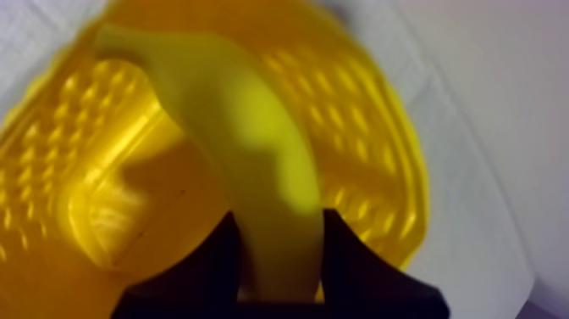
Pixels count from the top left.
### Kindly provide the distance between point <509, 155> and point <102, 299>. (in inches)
I'd say 15.4 in.

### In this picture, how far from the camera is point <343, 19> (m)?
0.229 m.

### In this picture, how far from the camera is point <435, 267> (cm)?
Close to 32.0 cm.

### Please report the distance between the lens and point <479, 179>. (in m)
The camera is 0.318 m from point <479, 179>.

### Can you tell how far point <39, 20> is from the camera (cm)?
Looks like 15.3 cm.

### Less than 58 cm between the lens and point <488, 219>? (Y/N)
Y

